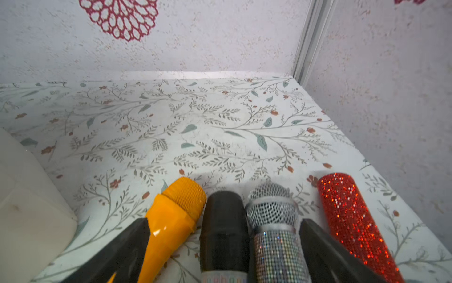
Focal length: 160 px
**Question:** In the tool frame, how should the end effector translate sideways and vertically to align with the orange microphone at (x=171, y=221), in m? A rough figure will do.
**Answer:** left 0.05 m, down 0.04 m

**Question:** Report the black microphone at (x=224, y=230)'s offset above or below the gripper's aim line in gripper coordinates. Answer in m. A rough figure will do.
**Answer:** down 0.04 m

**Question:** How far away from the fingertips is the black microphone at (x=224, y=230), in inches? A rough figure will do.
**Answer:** about 2 in

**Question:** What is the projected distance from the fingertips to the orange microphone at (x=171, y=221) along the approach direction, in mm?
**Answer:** about 32 mm

